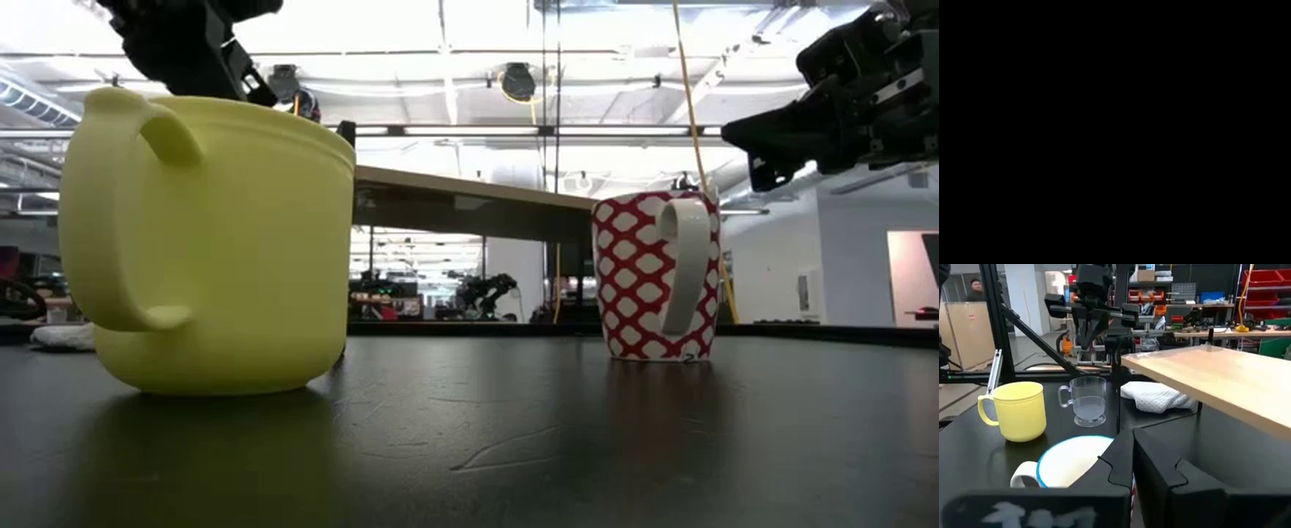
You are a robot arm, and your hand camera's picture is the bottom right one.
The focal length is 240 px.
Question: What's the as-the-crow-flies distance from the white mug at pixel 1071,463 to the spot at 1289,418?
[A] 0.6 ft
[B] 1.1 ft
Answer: [A] 0.6 ft

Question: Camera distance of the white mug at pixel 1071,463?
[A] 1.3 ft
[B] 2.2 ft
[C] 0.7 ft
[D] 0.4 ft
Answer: [C] 0.7 ft

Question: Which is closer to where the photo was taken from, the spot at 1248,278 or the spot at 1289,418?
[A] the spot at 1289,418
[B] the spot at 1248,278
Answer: [A] the spot at 1289,418

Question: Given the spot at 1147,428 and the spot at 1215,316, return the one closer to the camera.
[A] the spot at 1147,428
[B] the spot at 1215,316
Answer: [A] the spot at 1147,428

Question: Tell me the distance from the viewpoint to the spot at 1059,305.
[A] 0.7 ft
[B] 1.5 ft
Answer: [B] 1.5 ft

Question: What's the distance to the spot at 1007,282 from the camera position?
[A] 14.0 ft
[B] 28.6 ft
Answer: [A] 14.0 ft

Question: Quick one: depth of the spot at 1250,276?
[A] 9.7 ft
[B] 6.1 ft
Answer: [A] 9.7 ft

